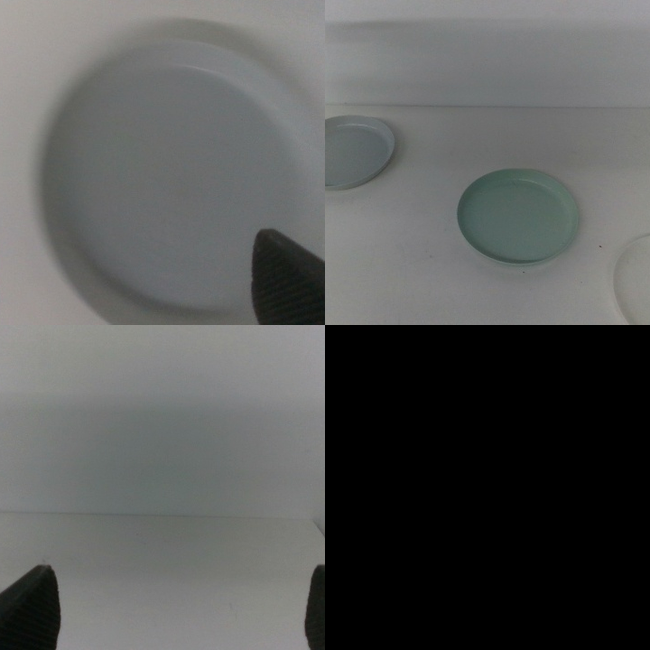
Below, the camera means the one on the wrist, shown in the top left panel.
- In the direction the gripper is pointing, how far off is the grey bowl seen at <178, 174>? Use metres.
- ~0.162 metres
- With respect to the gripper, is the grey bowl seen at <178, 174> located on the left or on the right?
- Right
